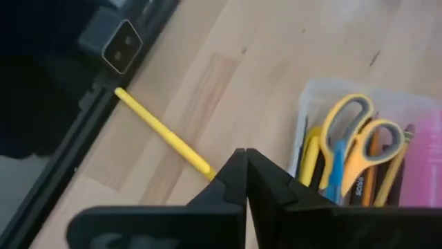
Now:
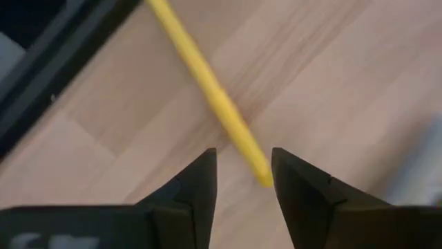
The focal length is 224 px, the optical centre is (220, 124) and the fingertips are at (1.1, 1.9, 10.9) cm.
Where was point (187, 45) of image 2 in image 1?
[146, 114]
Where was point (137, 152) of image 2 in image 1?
[131, 186]
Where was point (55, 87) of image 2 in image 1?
[76, 162]
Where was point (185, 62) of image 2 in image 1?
[147, 124]
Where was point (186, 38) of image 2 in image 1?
[144, 111]
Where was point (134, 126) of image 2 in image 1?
[126, 170]
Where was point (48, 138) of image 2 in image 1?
[75, 194]
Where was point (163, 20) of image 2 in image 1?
[130, 105]
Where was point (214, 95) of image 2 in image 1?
[168, 136]
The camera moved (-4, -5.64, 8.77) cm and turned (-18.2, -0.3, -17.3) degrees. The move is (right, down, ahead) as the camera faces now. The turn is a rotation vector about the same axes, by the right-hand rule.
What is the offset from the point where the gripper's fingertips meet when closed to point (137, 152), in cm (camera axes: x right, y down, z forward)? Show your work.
Same point in image 1: (131, 186)
Lens distortion: small
Corrected for the turn = (131, 186) rotated by (18.2, 0.3, 17.3) degrees = (130, 86)
Parallax in y = 86 − 152 = -66 px
Pixels from centre = 86 − 124 = -38 px
Depth = (focal length × move down − pixels from centre × move ahead) / parallax = (224 × (-5.64) − (-38) × 8.77) / (-66) = (-1263.36 − (-333.26)) / (-66) = -930.1 / (-66) = 14.1 cm
Right of the camera = (x − centre x) × depth / focal length = (137 − 220) × 14.1 / 224 = -5.2 cm
Down from the camera = (y − centre y) × depth / focal length = (152 − 124) × 14.1 / 224 = 1.8 cm
From the fingertips = (right, down, depth) − fingertips = (-5.2, 1.8, 14.1) − (1.1, 1.9, 10.9) = (-6.3, -0.1, 3.2) cm
Between the fingers? no
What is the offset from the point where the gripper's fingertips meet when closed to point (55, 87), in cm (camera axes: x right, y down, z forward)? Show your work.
Same point in image 1: (76, 162)
Lens distortion: small
Corrected for the turn = (76, 162) rotated by (18.2, 0.3, 17.3) degrees = (80, 46)
Parallax in y = 46 − 87 = -41 px
Pixels from centre = 46 − 124 = -78 px
Depth = (focal length × move down − pixels from centre × move ahead) / parallax = (224 × (-5.64) − (-78) × 8.77) / (-41) = (-1263.36 − (-684.06)) / (-41) = -579.3 / (-41) = 14.1 cm
Right of the camera = (x − centre x) × depth / focal length = (55 − 220) × 14.1 / 224 = -10.4 cm
Down from the camera = (y − centre y) × depth / focal length = (87 − 124) × 14.1 / 224 = -2.3 cm
From the fingertips = (right, down, depth) − fingertips = (-10.4, -2.3, 14.1) − (1.1, 1.9, 10.9) = (-11.5, -4.2, 3.2) cm
Between the fingers? no
